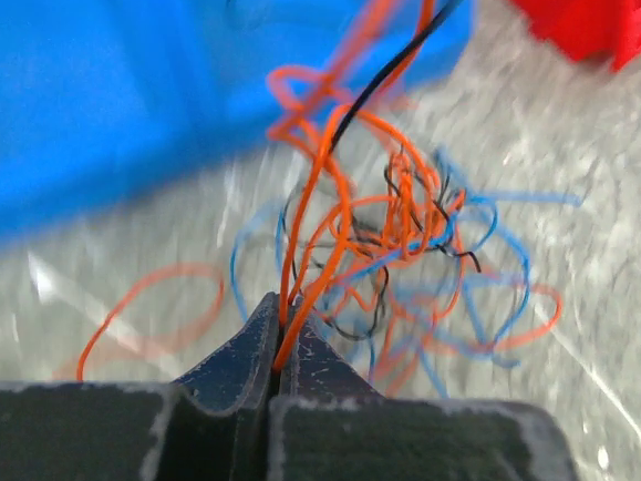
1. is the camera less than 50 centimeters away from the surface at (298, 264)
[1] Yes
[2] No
[1] Yes
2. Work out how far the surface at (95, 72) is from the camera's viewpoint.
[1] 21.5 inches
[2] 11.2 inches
[2] 11.2 inches
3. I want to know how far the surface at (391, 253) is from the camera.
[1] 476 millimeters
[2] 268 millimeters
[2] 268 millimeters
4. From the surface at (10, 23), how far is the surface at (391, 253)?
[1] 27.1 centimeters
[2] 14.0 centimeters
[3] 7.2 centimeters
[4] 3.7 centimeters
[1] 27.1 centimeters
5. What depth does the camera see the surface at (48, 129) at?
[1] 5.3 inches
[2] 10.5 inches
[2] 10.5 inches
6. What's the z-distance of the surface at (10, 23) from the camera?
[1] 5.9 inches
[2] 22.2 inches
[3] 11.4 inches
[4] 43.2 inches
[3] 11.4 inches
